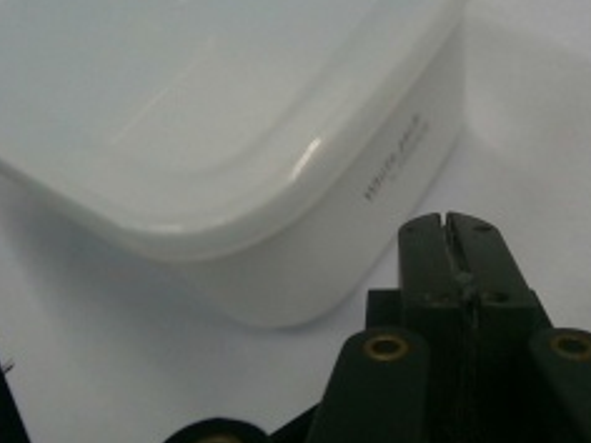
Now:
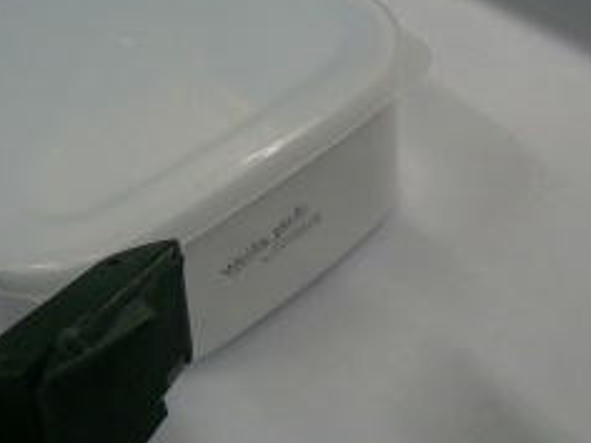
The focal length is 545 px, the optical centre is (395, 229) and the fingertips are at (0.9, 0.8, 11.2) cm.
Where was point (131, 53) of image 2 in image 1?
[190, 8]
